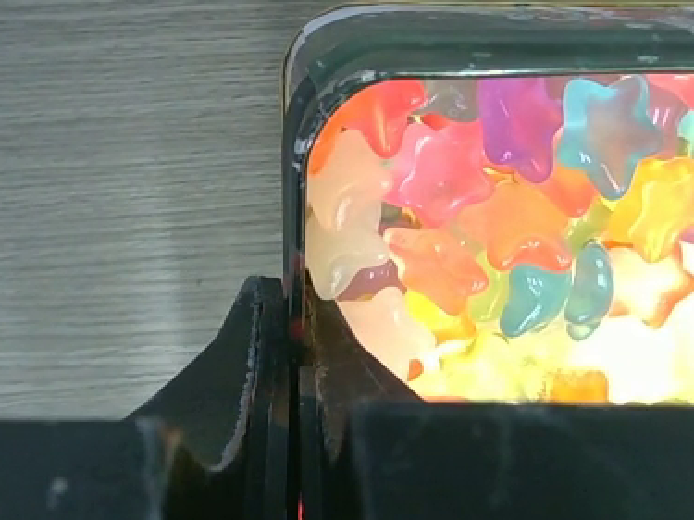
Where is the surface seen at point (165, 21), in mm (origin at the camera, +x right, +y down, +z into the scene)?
(-60, -79, 231)

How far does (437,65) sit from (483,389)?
7.8 cm

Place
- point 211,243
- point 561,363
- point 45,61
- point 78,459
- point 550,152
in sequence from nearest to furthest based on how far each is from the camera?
point 78,459, point 550,152, point 561,363, point 45,61, point 211,243

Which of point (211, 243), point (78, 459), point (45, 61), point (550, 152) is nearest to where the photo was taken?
point (78, 459)

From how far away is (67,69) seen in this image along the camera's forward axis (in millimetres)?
229

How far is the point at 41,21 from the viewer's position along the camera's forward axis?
224 mm

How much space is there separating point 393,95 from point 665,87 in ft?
0.181

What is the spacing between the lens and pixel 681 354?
173 millimetres

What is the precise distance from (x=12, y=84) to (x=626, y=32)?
18.8 centimetres

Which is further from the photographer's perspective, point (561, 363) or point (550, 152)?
point (561, 363)

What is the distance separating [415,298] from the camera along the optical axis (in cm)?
15.5

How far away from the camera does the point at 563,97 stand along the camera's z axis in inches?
5.65

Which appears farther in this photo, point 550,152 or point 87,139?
point 87,139

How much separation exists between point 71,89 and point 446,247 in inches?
5.76

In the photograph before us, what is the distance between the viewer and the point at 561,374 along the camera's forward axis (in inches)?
6.68

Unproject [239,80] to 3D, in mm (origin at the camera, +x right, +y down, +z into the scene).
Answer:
(-36, -61, 241)

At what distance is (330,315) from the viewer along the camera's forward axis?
12.0 cm

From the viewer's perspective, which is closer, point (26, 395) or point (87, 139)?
point (87, 139)

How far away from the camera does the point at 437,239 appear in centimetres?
15.2

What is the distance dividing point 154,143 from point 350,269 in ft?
0.399

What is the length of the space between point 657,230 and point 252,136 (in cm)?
13.7

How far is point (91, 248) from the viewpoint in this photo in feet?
0.813

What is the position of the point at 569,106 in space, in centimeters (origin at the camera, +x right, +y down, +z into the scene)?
(4.4, -3.1, 14.5)
